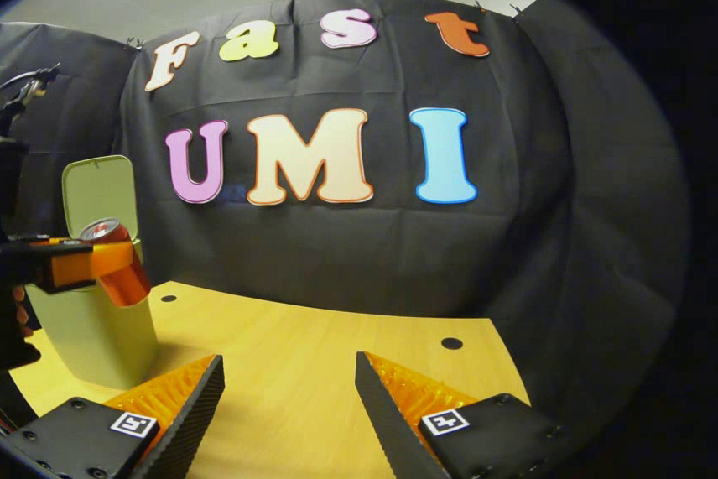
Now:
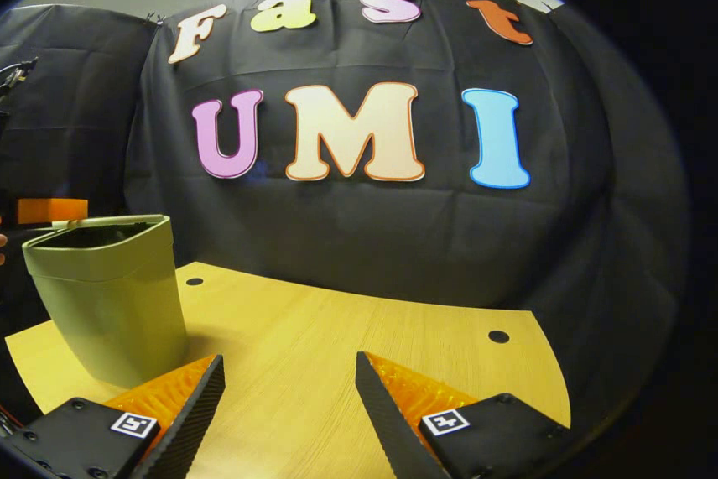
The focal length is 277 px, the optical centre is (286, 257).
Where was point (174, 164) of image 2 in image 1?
[150, 189]
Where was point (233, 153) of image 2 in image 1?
[202, 180]
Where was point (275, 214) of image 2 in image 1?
[239, 236]
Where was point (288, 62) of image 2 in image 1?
[251, 92]
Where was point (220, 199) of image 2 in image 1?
[191, 222]
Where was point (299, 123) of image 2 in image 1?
[259, 152]
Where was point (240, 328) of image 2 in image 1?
[208, 339]
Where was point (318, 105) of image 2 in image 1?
[276, 134]
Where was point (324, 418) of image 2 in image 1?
[273, 413]
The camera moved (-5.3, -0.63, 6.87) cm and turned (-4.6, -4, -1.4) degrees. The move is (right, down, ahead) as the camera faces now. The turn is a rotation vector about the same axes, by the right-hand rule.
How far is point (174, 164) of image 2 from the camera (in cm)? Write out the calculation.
Same point in image 1: (150, 189)
Lens distortion: too large to triangulate
Depth by eye ≈ 91.9 cm
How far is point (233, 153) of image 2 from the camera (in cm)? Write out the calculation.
Same point in image 1: (202, 180)
Lens distortion: too large to triangulate
Depth by eye ≈ 79.3 cm
